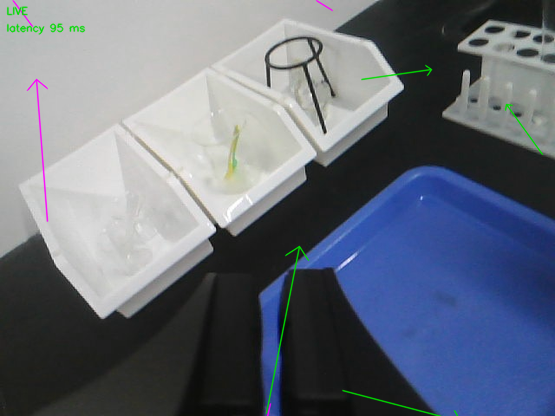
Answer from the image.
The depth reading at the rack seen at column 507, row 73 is 52.1 centimeters.
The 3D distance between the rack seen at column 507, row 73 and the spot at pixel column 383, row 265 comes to 28.0 centimeters.
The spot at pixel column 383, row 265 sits 47.3 centimeters from the camera.
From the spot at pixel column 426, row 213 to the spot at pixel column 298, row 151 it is 16.9 centimeters.
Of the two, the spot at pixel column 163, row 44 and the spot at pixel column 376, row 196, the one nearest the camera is the spot at pixel column 376, row 196.
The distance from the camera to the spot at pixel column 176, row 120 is 65.7 centimeters.
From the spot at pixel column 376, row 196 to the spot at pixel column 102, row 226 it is 38.6 centimeters.
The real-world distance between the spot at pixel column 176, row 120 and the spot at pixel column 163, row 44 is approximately 12.2 centimeters.
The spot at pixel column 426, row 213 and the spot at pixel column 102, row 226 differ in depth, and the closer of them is the spot at pixel column 426, row 213.
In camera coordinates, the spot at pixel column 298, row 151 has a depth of 54.0 centimeters.
